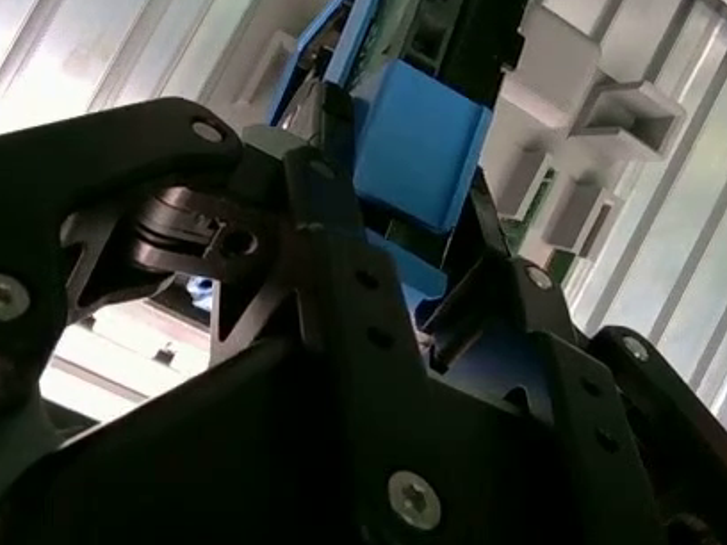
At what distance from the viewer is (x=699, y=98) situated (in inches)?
15.62

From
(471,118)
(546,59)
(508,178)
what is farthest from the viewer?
(508,178)

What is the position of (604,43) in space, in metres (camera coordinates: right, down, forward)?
(0.129, -0.122, 0.373)

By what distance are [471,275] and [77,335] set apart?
0.237 metres

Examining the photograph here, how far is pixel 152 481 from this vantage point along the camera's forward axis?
6.5 cm

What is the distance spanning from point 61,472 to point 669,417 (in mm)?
90

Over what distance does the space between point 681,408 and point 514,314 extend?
28 mm

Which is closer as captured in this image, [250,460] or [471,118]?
[250,460]

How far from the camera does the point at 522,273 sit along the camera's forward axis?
128 mm

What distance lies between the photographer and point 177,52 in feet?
1.019

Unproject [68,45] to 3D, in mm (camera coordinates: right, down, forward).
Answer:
(-130, -100, 296)

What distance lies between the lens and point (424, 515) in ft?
0.225

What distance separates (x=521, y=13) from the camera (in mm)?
154

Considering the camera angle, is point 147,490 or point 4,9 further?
point 4,9

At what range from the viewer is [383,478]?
69mm

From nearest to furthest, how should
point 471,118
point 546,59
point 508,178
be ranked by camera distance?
point 471,118, point 546,59, point 508,178

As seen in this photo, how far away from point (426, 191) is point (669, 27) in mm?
312

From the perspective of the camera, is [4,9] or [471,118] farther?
[4,9]

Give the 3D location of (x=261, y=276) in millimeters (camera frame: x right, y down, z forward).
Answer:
(-17, 1, 115)

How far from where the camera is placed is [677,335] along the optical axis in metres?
0.417

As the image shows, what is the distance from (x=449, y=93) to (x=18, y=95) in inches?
9.01

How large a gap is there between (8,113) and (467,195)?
0.772 feet

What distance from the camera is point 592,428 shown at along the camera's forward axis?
0.091 meters
